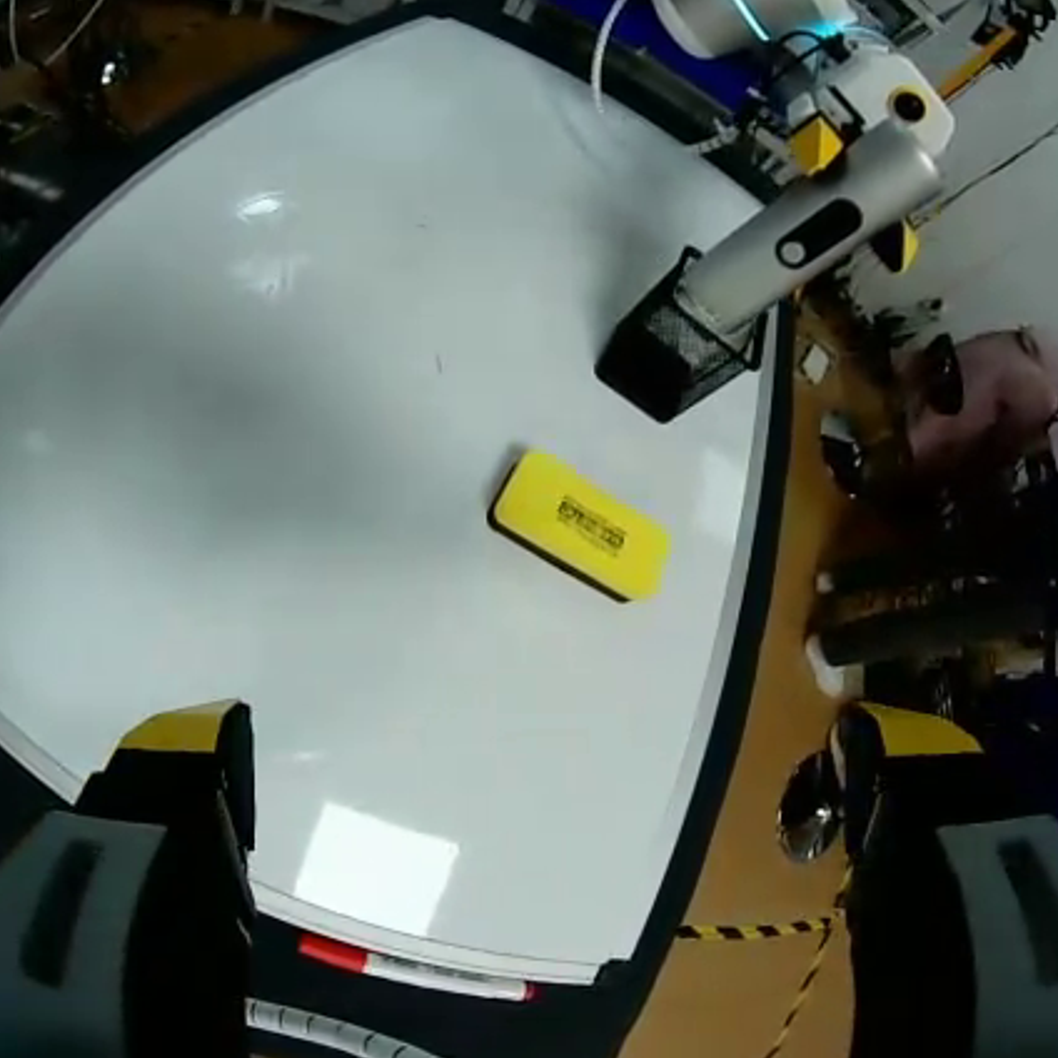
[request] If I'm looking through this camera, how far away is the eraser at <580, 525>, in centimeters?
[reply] Around 30.6cm
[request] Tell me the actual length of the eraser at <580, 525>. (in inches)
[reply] Around 4.5in
